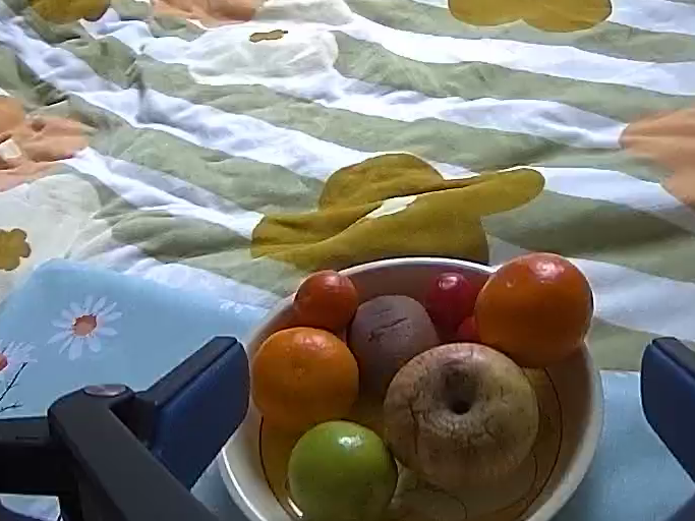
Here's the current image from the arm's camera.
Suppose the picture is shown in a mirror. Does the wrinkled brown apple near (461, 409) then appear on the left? Yes
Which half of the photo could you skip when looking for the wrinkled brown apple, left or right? Left
